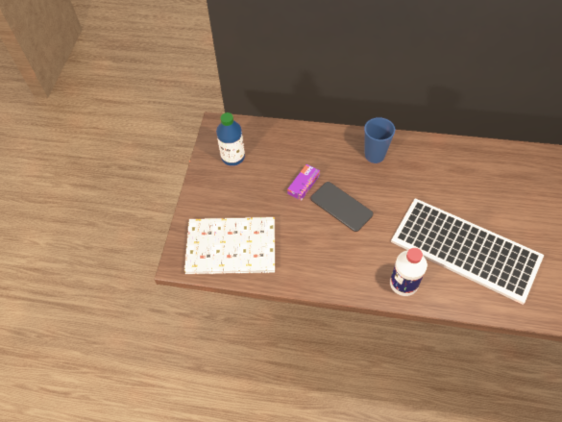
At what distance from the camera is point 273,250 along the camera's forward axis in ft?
4.17

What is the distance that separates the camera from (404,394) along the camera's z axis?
1.82m

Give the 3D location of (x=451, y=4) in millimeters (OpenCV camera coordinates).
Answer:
(405, -493, 1355)

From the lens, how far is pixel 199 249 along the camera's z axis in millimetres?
1276

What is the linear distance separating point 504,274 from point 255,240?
1.798ft

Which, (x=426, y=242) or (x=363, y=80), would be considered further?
(x=363, y=80)

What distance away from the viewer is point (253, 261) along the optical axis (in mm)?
1255

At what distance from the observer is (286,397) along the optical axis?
1826 mm

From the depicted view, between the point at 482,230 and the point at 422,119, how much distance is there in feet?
1.73

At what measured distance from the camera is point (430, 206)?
4.329ft

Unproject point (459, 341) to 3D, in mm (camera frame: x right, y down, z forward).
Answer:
(604, 442, 1914)

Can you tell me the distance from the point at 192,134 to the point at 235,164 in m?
1.08

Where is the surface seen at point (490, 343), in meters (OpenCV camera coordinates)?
(0.704, 0.447, 1.909)

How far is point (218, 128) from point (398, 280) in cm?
54.6

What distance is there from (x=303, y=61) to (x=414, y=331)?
99.2cm

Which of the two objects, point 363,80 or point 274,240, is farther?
point 363,80

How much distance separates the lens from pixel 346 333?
1.94m

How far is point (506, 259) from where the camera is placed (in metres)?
1.24

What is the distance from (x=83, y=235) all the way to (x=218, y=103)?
84.5 centimetres

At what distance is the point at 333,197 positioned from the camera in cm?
134.7
